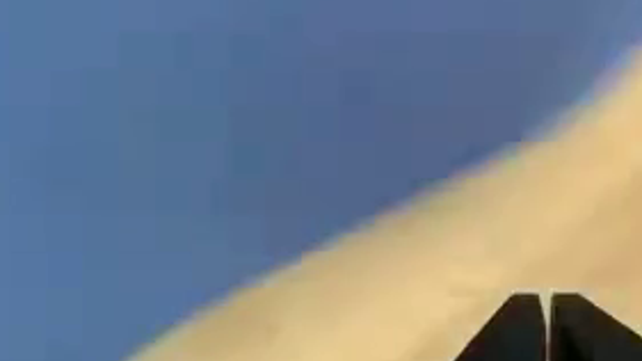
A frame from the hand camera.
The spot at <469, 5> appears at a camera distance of 5.2 inches.
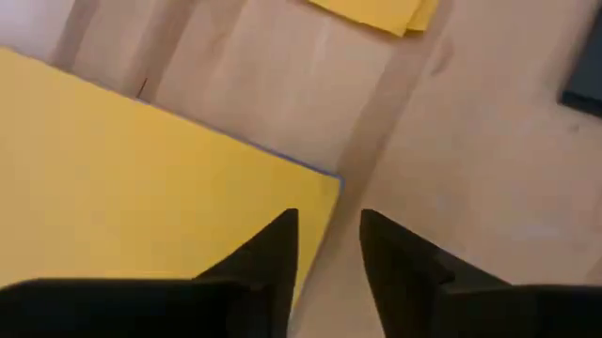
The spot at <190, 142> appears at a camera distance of 6.2 inches.
